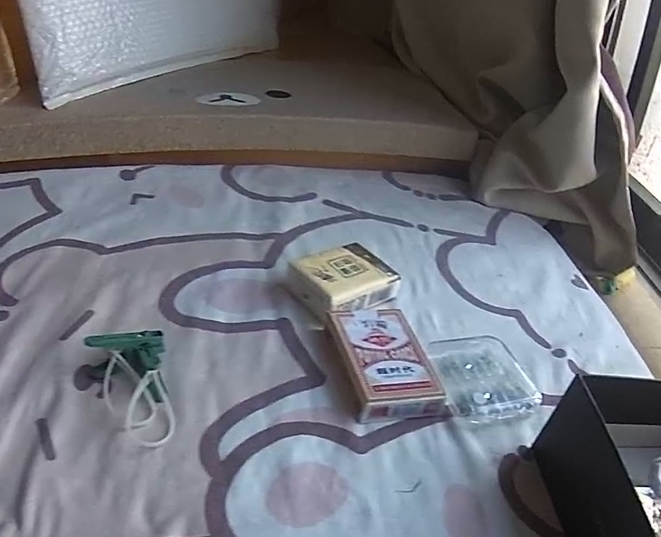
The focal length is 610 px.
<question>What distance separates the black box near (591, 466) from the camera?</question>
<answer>Somewhere near 32.4 cm.</answer>
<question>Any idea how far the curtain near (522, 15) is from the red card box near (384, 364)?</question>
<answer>Around 49.5 cm, point to point.</answer>
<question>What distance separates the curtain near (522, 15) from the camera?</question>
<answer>It's about 66.1 cm away.</answer>
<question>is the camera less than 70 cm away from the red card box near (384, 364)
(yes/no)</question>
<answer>Yes</answer>
